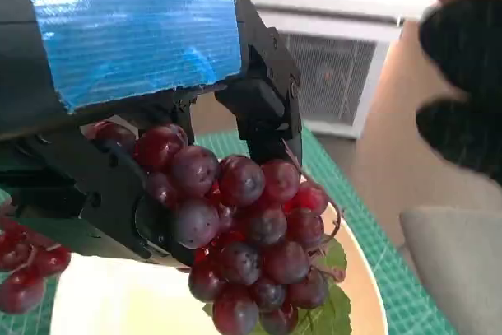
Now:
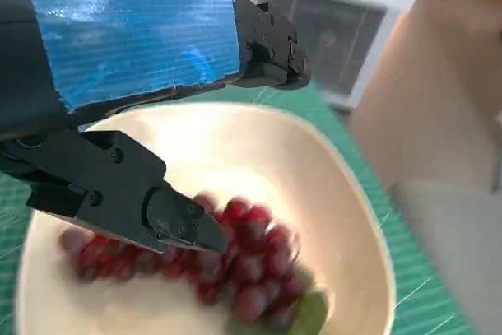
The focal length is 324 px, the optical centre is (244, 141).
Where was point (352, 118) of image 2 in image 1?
[357, 145]
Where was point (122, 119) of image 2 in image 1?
hidden
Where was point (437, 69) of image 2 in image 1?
[436, 89]
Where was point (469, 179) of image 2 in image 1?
[482, 198]
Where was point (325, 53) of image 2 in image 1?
[324, 85]
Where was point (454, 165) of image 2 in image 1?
[465, 185]
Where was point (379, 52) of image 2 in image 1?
[376, 80]
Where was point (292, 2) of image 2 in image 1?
[287, 42]
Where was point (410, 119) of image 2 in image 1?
[415, 142]
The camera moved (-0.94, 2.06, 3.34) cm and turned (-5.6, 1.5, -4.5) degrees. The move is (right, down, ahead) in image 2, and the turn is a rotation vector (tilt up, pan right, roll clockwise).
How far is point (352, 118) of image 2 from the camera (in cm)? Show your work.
Match in image 1: (357, 145)
Lens distortion: small
With the camera's turn undone = (357, 145) rotated by (5.6, -1.5, 4.5) degrees = (348, 122)
Shift in x = 348 - 352 = -4 px, too small to triangulate
Depth: about 179.3 cm
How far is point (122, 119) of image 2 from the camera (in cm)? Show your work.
Match in image 1: hidden, so can't triangulate
Depth: about 27.3 cm
